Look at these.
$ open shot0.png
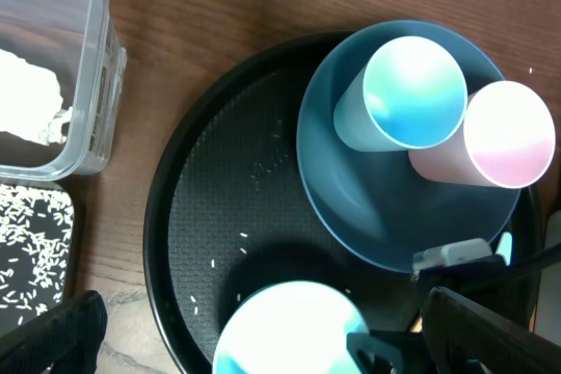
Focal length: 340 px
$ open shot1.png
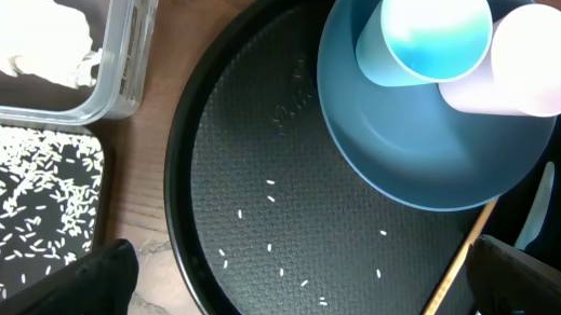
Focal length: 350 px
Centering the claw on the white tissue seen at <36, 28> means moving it 18.0cm left and 3.2cm up.
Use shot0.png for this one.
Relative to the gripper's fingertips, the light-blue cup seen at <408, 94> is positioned 11.2cm right, 2.3cm up and 19.6cm forward.
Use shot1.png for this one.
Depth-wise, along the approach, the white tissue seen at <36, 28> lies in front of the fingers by 17.0cm.
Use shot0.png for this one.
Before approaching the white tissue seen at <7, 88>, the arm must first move 18.0cm left and 3.2cm up.
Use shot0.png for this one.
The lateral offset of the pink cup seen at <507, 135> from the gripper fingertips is 17.2cm right.
